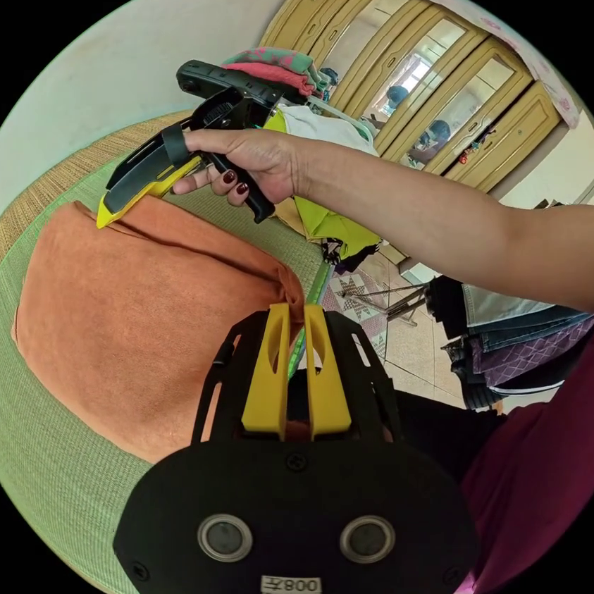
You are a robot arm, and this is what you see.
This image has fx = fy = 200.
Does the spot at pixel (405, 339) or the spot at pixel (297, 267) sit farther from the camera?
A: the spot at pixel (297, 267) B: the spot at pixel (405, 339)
B
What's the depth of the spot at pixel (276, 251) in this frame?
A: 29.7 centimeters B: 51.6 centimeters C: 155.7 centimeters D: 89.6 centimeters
B
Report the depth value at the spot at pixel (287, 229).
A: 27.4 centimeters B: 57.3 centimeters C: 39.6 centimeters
B
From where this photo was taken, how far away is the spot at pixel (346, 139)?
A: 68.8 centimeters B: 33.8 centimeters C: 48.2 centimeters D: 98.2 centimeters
C
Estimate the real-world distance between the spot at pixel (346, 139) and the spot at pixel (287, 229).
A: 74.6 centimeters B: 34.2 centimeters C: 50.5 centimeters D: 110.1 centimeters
B
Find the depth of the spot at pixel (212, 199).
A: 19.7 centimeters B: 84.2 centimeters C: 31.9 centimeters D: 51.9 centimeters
D
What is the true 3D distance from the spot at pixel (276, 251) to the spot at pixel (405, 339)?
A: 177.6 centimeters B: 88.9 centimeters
A
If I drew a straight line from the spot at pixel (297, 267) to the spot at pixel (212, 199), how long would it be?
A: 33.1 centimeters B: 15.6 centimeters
A
